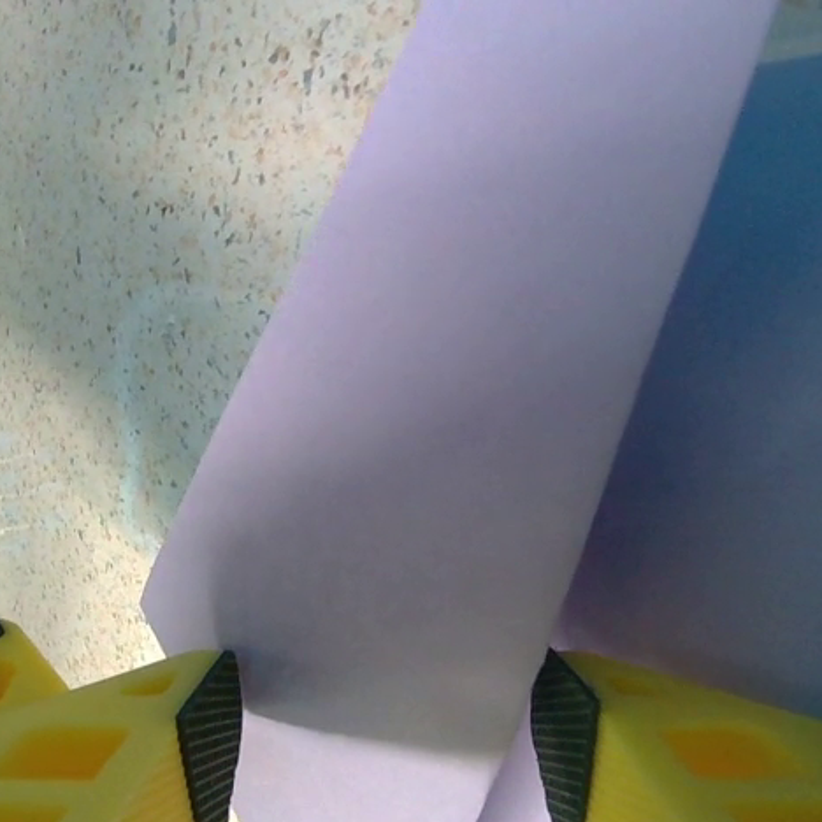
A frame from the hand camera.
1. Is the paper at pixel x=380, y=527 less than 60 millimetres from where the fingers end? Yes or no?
yes
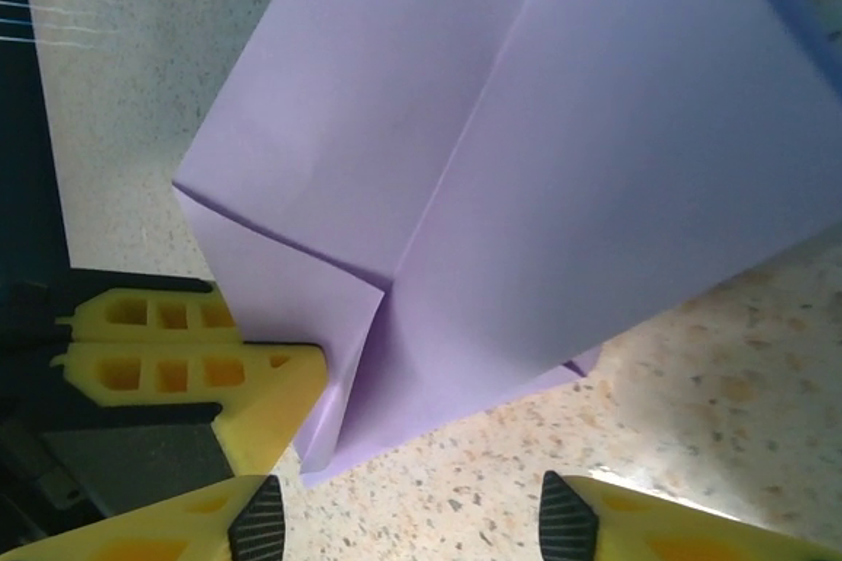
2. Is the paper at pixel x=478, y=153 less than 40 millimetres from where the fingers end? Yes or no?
no
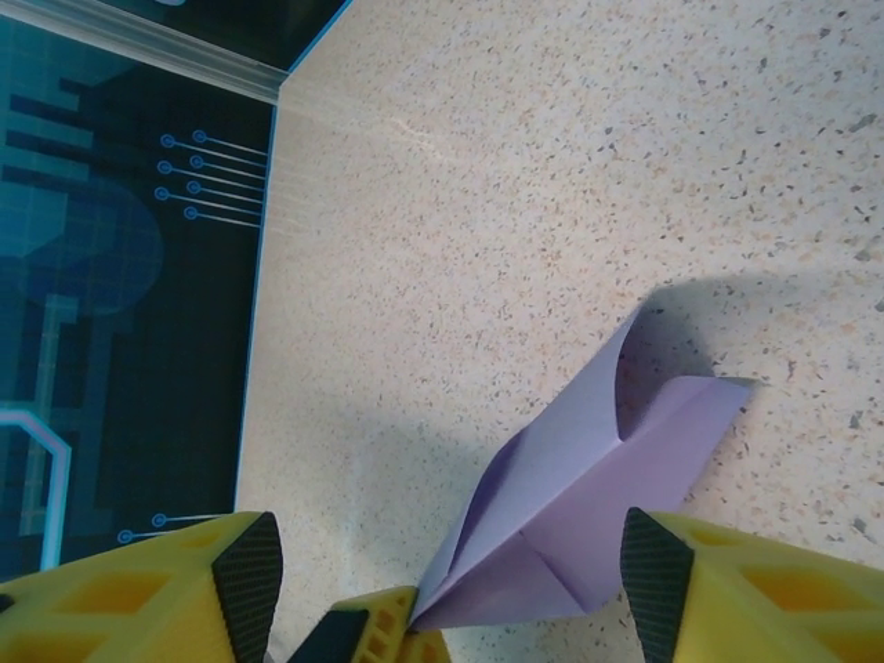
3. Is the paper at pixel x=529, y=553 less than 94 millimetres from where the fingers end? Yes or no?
no
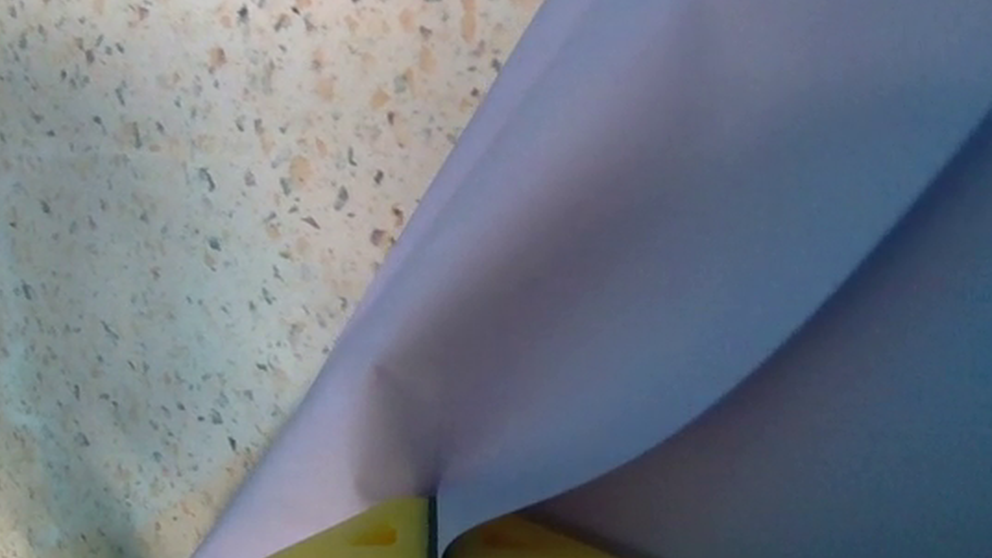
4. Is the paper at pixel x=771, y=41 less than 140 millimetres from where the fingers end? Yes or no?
yes
